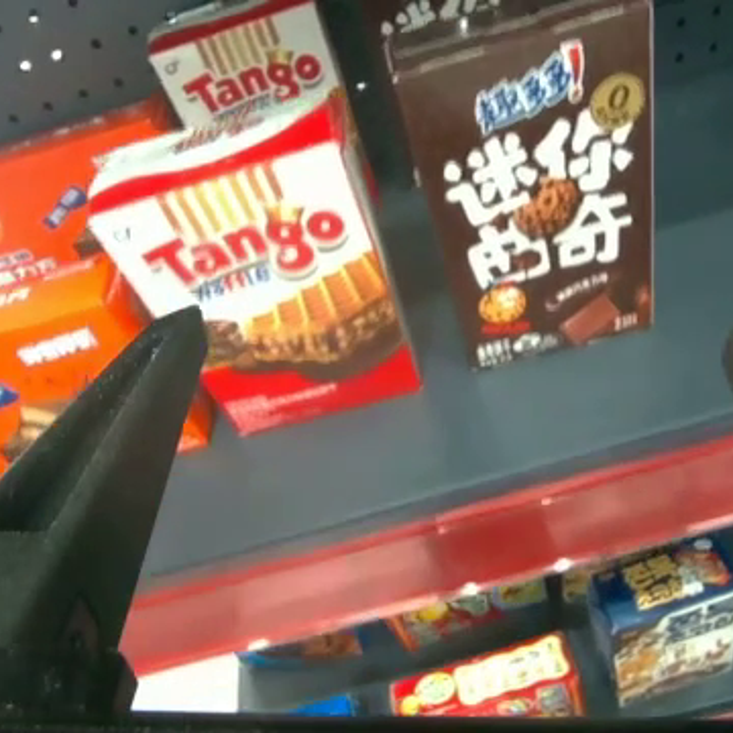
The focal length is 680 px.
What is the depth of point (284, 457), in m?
0.33
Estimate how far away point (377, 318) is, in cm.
29.7
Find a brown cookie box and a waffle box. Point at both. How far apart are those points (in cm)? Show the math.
Brown cookie box: pixel (522, 82), depth ~ 23.8 cm
Waffle box: pixel (233, 220), depth ~ 25.5 cm
Offset across the image ~ 11.5 cm
Depth offset = 25.5 - 23.8 = 1.7 cm
Distance = sqrt(offset across the image**2 + depth offset**2) = sqrt(11.5**2 + 1.7**2) = 11.6 cm
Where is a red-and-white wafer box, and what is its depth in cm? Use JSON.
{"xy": [241, 58], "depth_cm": 37.4}
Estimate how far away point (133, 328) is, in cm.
29.1
